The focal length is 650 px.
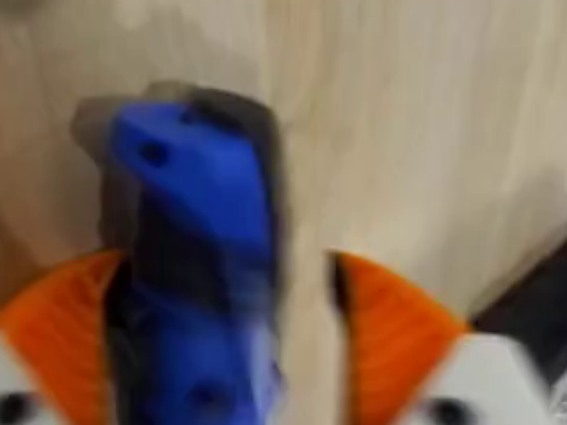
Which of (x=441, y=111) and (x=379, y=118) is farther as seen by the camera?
(x=441, y=111)

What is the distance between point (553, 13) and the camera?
34.8 cm

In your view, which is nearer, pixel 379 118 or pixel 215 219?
pixel 215 219

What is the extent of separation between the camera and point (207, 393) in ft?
0.597

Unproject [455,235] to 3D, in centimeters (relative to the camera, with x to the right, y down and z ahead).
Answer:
(9.2, 1.3, 36.2)

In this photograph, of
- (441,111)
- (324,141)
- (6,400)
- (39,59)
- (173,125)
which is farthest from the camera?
(441,111)

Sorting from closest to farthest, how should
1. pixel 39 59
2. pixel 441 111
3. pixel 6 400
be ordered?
pixel 6 400 → pixel 39 59 → pixel 441 111

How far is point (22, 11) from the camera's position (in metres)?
0.148

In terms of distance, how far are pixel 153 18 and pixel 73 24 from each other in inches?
0.95

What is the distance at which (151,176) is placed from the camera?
0.564 ft

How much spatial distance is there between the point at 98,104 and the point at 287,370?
16.3 centimetres

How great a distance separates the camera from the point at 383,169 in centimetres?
28.6

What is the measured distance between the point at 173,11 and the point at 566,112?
0.994 ft

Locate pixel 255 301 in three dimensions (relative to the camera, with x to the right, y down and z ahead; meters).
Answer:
(-0.008, 0.025, 0.180)

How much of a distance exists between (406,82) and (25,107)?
0.166 m

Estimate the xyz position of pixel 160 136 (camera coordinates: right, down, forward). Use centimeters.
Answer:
(-3.3, -2.0, 17.0)

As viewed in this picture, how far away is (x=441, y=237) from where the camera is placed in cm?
35.1

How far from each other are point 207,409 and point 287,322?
0.095 metres

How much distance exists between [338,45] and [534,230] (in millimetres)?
263

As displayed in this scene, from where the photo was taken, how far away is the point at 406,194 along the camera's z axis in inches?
12.11

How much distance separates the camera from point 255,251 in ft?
0.584

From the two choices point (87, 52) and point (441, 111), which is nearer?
point (87, 52)

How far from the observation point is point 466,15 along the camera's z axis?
0.289 meters
